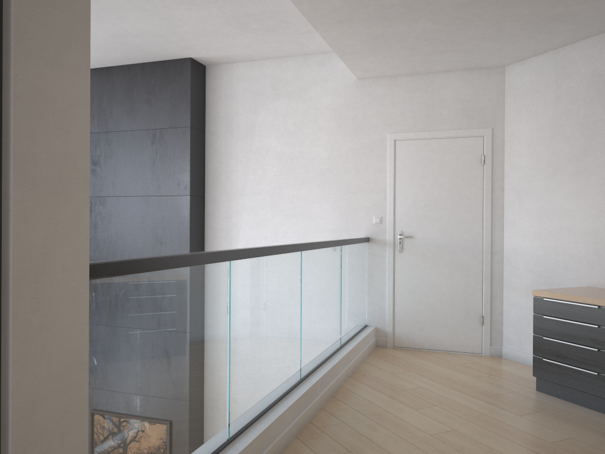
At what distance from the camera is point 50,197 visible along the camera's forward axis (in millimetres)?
1309

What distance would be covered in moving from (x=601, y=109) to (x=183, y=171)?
393 centimetres

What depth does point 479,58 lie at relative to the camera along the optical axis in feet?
15.2

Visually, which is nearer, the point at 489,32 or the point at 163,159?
the point at 489,32

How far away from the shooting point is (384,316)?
5.24 m

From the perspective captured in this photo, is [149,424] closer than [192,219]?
Yes

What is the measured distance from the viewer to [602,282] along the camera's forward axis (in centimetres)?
400

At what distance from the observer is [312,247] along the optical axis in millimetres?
3532

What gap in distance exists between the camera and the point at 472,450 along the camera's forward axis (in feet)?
9.34

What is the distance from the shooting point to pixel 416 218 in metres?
5.13

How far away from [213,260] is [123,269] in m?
0.59

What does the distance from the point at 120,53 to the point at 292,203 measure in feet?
7.83

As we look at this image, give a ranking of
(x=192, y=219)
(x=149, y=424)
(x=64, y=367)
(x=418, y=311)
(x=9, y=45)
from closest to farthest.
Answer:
1. (x=9, y=45)
2. (x=64, y=367)
3. (x=149, y=424)
4. (x=418, y=311)
5. (x=192, y=219)

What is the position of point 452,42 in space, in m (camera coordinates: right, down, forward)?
(1.21, -1.49, 4.24)

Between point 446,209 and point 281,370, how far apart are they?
105 inches

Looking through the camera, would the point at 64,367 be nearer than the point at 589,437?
Yes

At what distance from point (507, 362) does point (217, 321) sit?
3.34 meters

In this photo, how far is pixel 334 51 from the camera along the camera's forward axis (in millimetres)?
4463

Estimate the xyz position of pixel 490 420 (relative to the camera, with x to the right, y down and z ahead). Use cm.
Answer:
(118, 121, 329)

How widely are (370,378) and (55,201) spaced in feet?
10.9

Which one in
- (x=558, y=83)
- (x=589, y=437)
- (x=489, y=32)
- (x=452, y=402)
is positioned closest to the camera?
(x=589, y=437)

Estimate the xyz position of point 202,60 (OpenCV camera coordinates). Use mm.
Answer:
(-1084, -1811, 5704)

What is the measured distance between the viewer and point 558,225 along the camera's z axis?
14.3 ft
